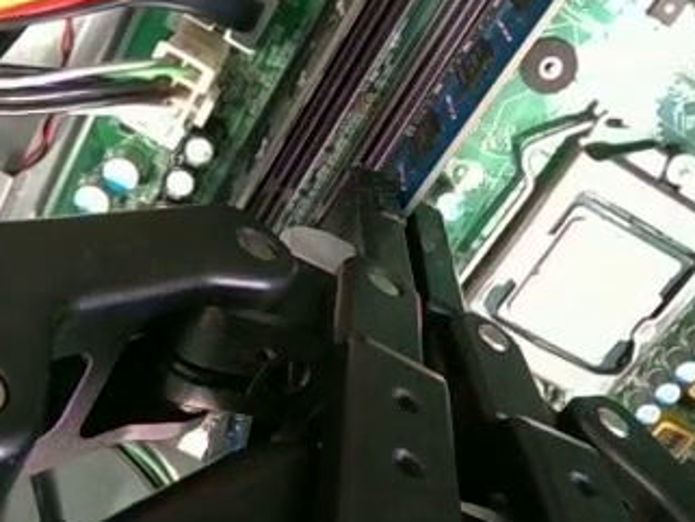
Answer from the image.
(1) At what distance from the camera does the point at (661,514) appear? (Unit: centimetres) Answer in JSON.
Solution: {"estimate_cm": 11.0}
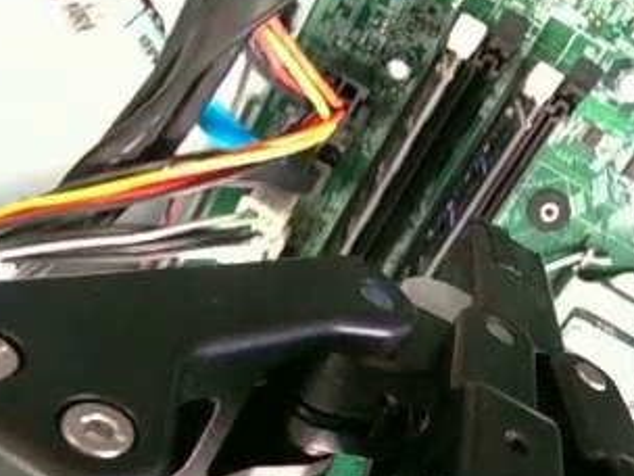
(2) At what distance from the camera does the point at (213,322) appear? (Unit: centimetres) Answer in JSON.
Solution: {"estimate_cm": 9.8}
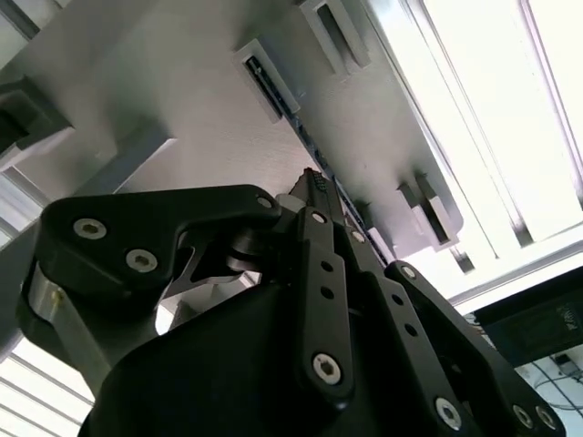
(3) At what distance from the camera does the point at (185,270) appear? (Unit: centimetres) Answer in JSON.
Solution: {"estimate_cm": 9.9}
